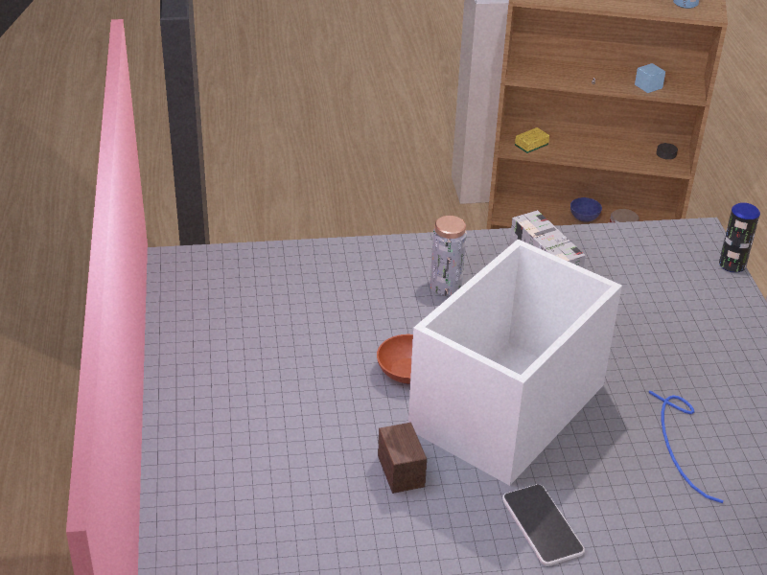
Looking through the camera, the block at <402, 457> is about 193 cm away.
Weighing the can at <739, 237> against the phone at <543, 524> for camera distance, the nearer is the phone.
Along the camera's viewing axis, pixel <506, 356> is 222 cm out.
